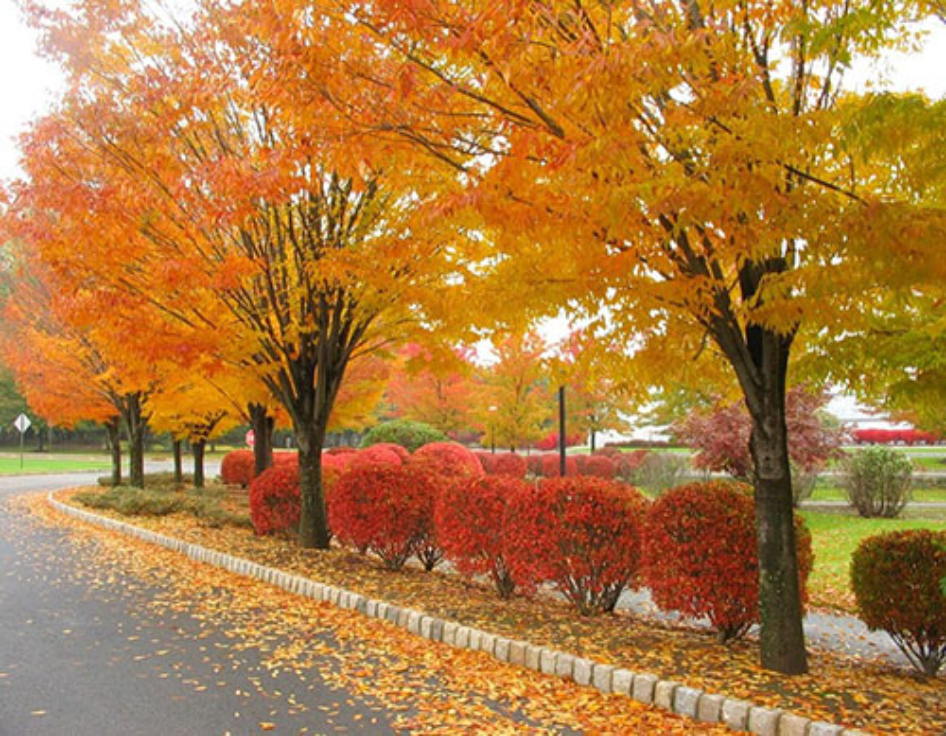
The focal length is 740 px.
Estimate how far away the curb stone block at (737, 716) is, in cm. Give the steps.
Endpoints: (735, 699), (735, 729)
Actual span ≈ 17.3 cm
Span in the image = 729 − 699 = 30 px
Depth = focal length × actual span ÷ span in the image = 740 × 17.3 ÷ 30 = 426.7 cm
